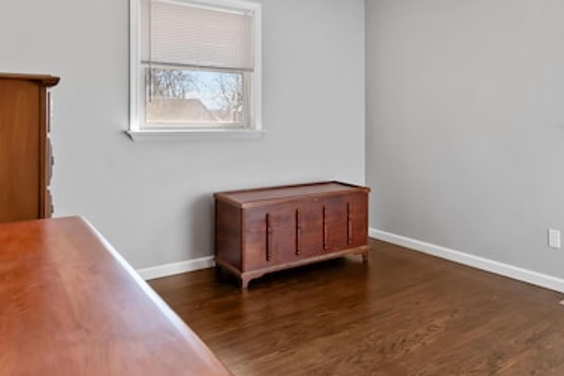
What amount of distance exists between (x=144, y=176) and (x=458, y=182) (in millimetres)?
2471

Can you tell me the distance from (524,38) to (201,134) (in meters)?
2.51

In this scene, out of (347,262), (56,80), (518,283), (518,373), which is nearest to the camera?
(56,80)

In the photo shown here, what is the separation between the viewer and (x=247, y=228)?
3458 mm

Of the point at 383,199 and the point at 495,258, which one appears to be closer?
the point at 495,258

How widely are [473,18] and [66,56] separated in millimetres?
2984

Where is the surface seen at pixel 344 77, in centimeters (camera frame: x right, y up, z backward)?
(62, 108, -450)

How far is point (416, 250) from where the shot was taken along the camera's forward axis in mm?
4214

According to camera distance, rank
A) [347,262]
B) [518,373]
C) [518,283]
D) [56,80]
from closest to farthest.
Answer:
[56,80] → [518,373] → [518,283] → [347,262]

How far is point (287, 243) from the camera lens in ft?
11.9

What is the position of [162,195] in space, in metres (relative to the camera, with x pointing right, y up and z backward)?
(-0.89, -0.04, -3.71)

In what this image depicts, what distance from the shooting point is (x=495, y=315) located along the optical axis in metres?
2.87

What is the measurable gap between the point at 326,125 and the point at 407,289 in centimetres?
177

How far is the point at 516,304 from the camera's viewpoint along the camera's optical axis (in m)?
3.00

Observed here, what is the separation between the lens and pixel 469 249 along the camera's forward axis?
3773 millimetres

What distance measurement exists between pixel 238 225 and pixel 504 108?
85.0 inches

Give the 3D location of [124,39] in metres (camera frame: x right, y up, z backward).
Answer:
(-1.11, 1.07, -3.44)

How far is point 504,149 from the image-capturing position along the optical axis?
343cm

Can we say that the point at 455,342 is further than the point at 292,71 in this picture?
No

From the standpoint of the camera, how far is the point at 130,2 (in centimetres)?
341

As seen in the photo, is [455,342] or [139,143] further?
[139,143]

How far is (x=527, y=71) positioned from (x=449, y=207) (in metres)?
1.27

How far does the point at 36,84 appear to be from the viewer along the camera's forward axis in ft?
5.98
